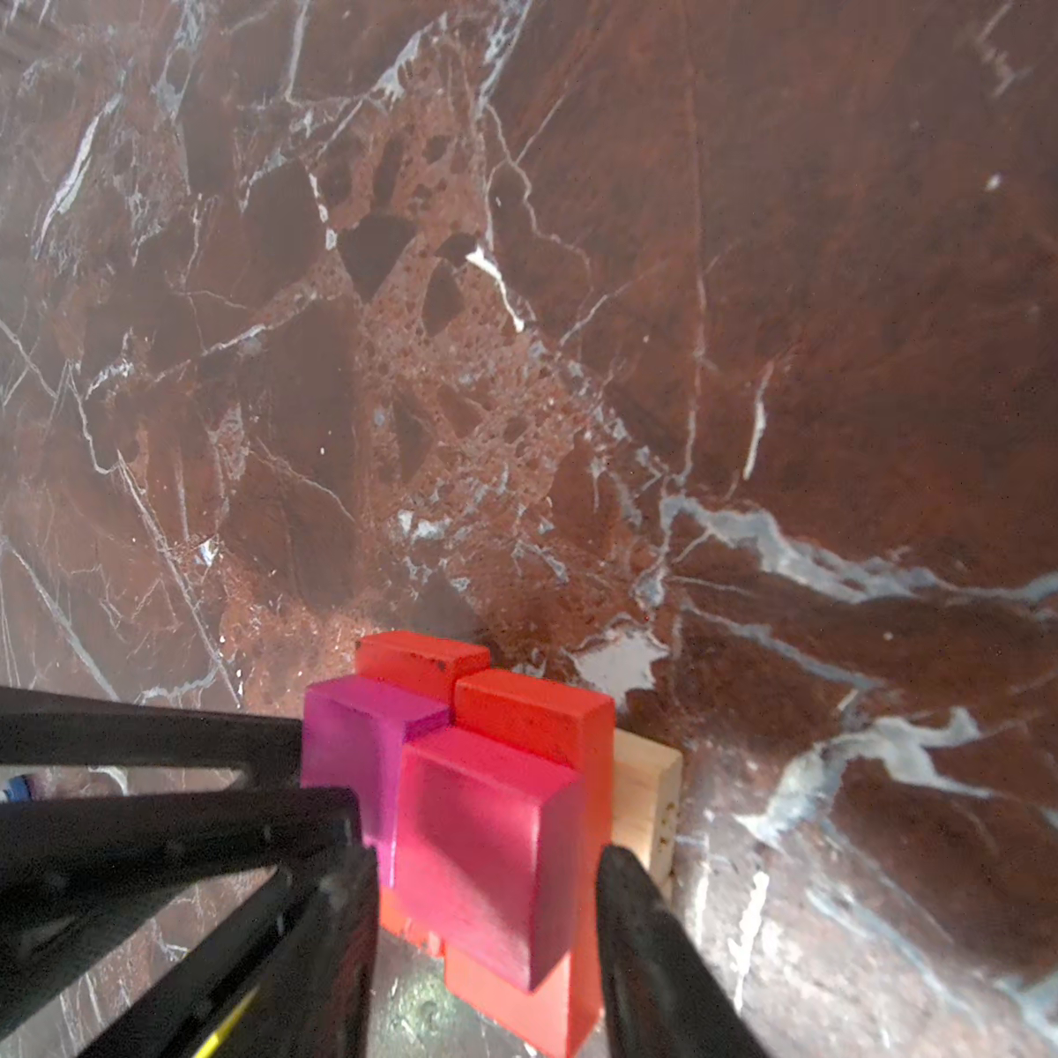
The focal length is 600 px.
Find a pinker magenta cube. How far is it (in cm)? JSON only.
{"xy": [492, 806], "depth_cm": 9.7}
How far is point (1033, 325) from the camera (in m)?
0.090
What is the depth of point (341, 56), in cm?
18.5
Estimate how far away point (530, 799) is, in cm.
9.3
